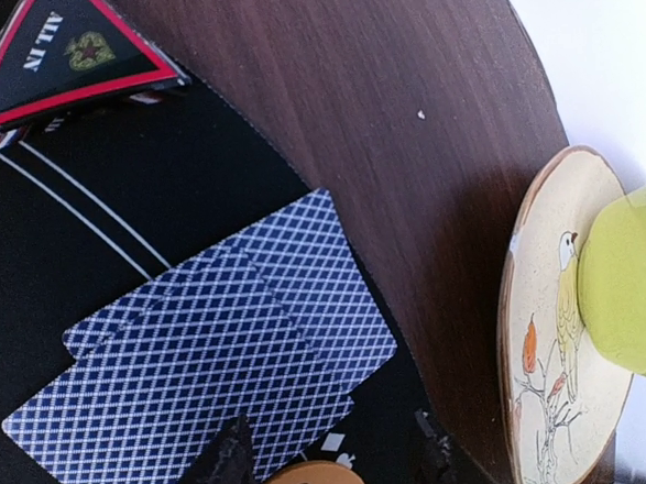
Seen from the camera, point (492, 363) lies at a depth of 15 centimeters.
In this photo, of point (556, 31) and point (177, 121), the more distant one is point (556, 31).
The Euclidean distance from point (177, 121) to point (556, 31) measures 24 centimeters.
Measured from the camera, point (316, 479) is 10 centimeters away.
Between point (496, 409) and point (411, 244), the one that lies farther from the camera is point (496, 409).
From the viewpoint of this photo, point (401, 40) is 14 centimeters away.
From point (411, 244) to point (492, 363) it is 7 centimeters.
